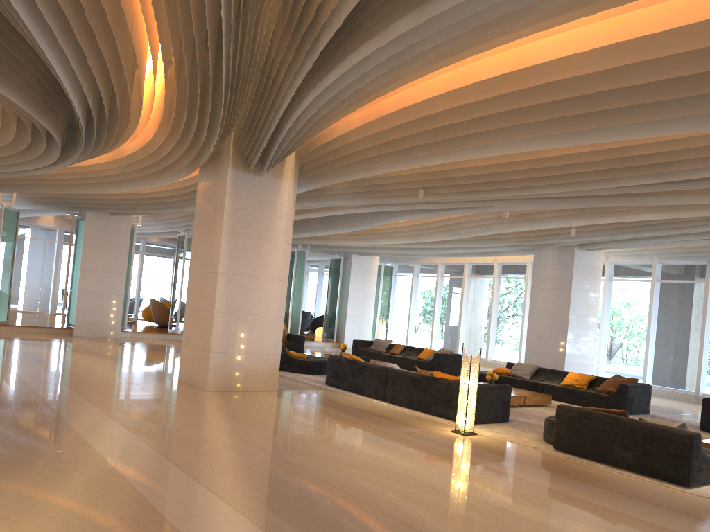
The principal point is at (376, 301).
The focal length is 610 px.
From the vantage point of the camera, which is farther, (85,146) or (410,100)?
(85,146)

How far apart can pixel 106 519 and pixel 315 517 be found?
1.38m

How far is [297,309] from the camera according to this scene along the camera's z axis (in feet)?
72.7

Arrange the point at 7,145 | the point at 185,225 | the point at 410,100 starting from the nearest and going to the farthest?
the point at 410,100, the point at 7,145, the point at 185,225

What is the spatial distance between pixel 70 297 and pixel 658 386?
16.5 m

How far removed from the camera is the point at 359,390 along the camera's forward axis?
10.8 metres

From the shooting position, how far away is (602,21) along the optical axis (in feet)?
17.1

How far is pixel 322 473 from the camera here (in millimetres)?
5574

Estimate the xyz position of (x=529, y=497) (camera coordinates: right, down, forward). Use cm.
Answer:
(135, 173, 543)

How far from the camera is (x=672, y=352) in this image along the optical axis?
1580cm

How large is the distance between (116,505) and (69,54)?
13.6ft

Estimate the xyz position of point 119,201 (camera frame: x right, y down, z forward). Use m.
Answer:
(-6.69, -2.61, 16.03)

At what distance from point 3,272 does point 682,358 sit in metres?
18.1

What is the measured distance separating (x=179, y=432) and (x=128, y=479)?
1.78 metres

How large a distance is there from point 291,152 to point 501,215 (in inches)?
206

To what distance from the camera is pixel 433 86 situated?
22.2 ft

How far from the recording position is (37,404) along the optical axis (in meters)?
7.45

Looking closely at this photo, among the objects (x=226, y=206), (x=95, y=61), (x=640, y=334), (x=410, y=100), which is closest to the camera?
(x=95, y=61)

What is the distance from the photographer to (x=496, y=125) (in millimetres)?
6846

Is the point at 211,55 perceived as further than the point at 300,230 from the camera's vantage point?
No

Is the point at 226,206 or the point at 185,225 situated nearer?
the point at 226,206

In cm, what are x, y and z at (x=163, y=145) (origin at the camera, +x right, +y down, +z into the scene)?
(-359, -263, 1037)

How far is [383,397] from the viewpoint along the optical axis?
10249 mm
